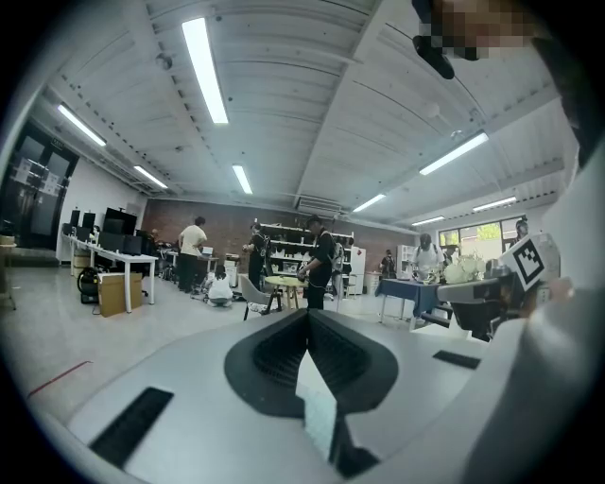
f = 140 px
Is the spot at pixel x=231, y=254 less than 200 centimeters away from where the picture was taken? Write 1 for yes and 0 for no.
0
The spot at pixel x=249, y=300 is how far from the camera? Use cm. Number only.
139
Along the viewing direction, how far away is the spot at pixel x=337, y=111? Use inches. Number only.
51
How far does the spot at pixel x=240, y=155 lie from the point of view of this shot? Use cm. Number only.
240
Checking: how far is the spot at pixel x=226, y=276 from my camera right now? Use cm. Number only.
232
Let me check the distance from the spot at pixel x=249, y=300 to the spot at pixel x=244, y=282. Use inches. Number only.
8
